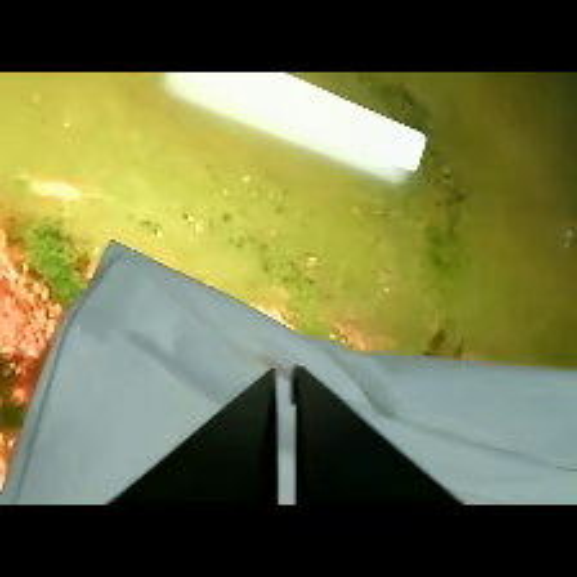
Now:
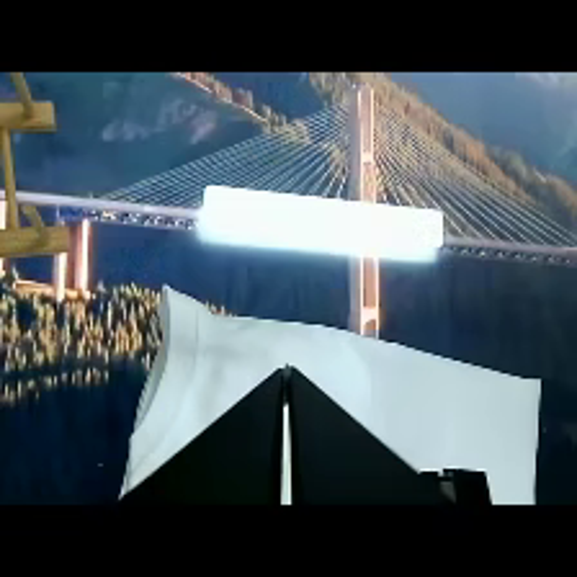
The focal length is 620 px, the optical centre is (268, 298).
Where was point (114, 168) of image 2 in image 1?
out of view
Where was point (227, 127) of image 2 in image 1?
out of view
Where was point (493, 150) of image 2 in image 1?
out of view
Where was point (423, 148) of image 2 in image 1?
out of view
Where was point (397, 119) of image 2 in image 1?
out of view
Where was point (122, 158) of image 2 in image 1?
out of view
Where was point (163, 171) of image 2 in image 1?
out of view
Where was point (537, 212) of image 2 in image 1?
out of view
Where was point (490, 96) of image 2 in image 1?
out of view
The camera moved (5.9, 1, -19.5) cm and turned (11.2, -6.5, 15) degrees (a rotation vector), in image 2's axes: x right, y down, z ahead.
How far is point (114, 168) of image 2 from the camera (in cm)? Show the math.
In image 1: out of view, so can't triangulate
Estimated depth ≈ 49.4 cm
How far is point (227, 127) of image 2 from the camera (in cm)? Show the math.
In image 1: out of view, so can't triangulate
Estimated depth ≈ 52.5 cm
